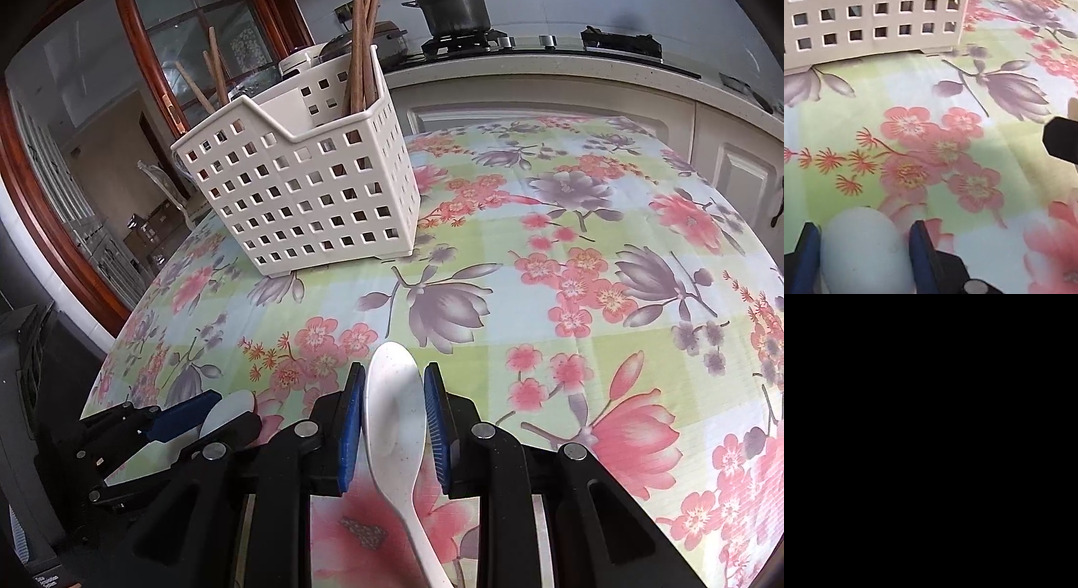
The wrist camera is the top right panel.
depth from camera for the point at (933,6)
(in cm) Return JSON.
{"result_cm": 19.5}

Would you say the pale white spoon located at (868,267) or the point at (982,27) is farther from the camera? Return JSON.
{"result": "point at (982,27)"}

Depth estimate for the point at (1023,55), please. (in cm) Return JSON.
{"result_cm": 24.9}

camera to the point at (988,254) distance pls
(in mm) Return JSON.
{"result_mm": 133}

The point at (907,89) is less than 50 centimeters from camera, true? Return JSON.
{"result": true}

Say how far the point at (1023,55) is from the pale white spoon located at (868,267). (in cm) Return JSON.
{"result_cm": 21.6}

